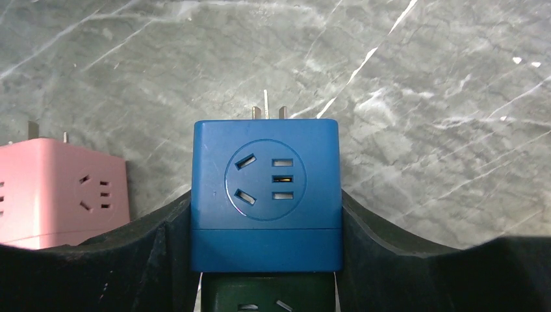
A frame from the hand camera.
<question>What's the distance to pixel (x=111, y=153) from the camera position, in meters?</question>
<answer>0.183 m</answer>
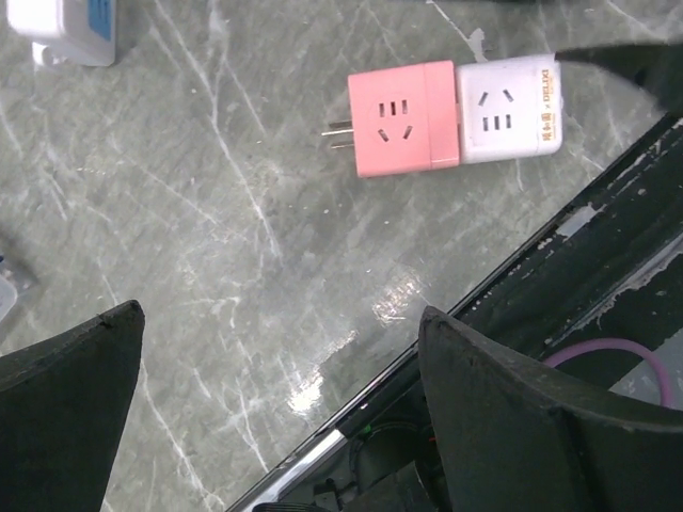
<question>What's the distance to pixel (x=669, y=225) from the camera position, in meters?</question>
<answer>0.347 m</answer>
